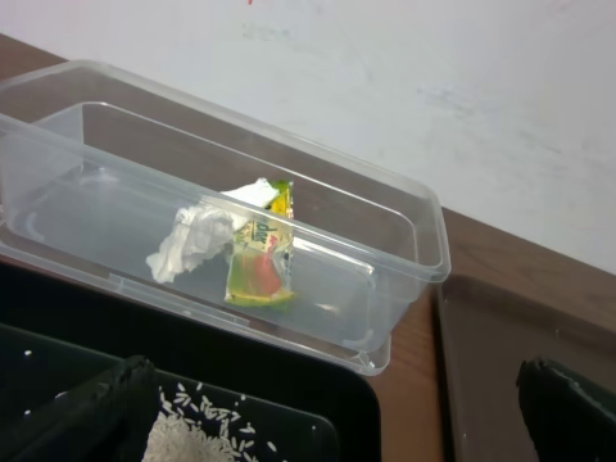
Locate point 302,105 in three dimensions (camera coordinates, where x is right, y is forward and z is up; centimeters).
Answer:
(-0.7, 58.2, 17.4)

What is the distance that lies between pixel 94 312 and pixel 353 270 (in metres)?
0.157

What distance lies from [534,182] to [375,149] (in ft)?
0.764

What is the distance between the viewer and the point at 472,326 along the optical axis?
0.400 metres

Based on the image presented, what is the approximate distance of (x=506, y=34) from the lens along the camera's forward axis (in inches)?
19.39

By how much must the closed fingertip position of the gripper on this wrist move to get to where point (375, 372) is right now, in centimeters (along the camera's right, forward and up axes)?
(4.5, 21.8, -7.4)

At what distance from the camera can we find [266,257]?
0.275 m

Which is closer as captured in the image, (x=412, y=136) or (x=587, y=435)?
(x=587, y=435)

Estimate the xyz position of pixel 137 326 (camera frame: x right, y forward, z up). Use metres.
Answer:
(-0.101, 0.255, -0.057)

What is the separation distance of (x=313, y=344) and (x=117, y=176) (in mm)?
177

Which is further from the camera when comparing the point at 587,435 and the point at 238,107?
the point at 238,107

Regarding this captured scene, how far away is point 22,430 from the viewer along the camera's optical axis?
65mm

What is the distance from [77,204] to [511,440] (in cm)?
35.1

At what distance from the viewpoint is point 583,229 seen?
0.592m

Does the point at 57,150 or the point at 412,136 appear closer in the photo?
the point at 57,150

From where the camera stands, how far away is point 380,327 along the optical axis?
30.2cm

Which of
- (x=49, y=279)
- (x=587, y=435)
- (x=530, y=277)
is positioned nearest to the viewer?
(x=587, y=435)

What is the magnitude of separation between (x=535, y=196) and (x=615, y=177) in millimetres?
106

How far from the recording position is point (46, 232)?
31.0cm

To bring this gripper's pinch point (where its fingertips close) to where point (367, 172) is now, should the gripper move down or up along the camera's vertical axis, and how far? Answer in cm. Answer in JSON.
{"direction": "up", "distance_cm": 8.6}

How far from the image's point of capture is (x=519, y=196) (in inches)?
23.08

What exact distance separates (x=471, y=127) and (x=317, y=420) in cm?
44.2

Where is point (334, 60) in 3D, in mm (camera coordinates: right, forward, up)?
(35, 545, 223)

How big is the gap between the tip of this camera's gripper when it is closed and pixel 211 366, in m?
0.187

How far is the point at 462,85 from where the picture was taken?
1.735 feet

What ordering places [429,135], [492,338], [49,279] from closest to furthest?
[49,279], [492,338], [429,135]

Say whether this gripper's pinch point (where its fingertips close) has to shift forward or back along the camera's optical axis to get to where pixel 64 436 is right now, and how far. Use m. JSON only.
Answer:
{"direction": "back", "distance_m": 0.029}
